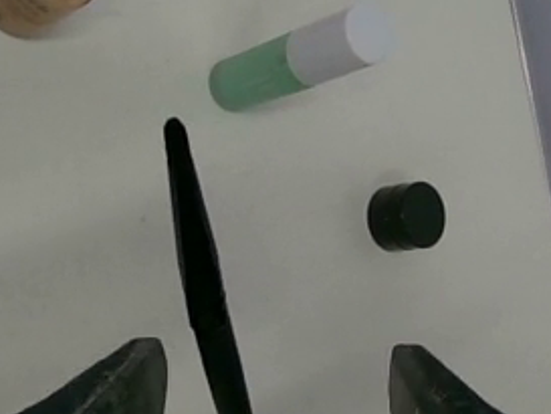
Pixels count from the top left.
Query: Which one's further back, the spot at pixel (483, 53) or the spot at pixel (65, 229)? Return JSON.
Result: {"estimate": "spot at pixel (483, 53)"}
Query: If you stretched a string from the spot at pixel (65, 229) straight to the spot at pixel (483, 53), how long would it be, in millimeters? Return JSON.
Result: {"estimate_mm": 380}
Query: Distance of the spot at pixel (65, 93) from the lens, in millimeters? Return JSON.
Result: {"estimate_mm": 405}
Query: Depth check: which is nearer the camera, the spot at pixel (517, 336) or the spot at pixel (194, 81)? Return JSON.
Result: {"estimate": "spot at pixel (194, 81)"}
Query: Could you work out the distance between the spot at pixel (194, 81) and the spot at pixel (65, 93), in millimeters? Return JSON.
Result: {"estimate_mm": 79}
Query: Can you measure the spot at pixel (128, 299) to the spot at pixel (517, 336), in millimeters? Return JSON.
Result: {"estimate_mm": 350}
